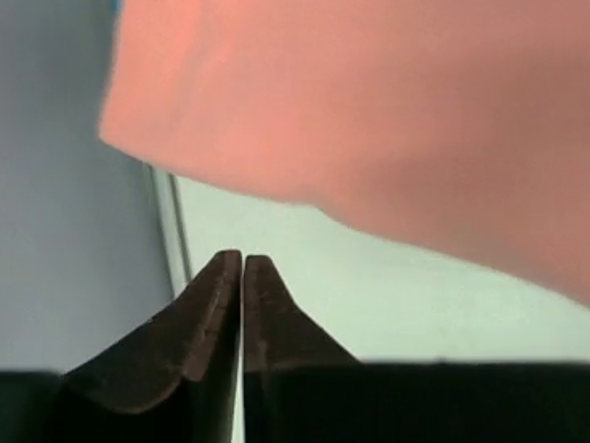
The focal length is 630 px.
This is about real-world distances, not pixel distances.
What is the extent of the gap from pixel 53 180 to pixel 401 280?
7.86 inches

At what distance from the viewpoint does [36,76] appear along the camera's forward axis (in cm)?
33.5

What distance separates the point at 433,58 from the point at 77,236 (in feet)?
0.82

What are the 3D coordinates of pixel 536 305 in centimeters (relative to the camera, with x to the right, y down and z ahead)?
(10.7, 3.7, 28.4)

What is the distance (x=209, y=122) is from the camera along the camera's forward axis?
0.829 ft

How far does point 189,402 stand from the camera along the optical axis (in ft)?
0.20

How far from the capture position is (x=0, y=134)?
0.32m

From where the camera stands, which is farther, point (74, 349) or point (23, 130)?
point (74, 349)

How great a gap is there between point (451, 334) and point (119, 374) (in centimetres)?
25.2

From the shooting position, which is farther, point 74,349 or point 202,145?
point 74,349

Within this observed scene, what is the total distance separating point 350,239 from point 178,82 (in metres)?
0.12

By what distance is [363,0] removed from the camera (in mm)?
203

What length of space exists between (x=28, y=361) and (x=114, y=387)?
302 mm

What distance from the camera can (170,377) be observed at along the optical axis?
2.99 inches

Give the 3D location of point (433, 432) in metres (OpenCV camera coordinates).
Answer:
(0.007, 0.011, 0.033)

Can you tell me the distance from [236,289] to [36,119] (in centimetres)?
26.6

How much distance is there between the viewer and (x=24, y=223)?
33.4cm

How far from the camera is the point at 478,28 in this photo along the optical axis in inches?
7.46

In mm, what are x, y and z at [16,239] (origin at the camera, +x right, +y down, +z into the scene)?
(-149, 10, 329)

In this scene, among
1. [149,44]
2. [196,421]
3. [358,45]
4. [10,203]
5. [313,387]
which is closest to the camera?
[313,387]

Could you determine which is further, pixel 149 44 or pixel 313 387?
pixel 149 44

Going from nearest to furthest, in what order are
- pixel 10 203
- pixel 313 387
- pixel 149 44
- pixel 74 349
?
pixel 313 387
pixel 149 44
pixel 10 203
pixel 74 349

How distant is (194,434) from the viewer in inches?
2.40
